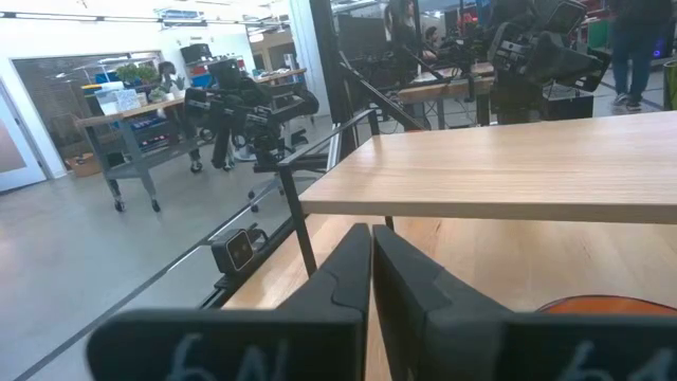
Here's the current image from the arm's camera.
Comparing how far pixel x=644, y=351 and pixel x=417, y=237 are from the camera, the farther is pixel x=417, y=237.
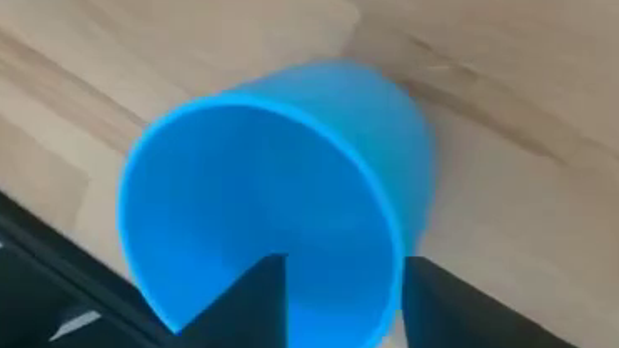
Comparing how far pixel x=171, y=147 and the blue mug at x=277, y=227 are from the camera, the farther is the blue mug at x=277, y=227.
